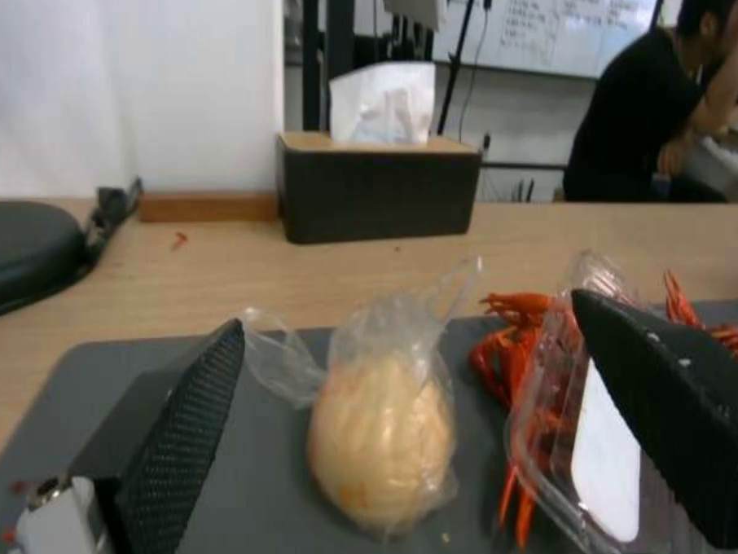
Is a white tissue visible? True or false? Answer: true
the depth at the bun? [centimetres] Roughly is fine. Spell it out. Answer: eighteen centimetres
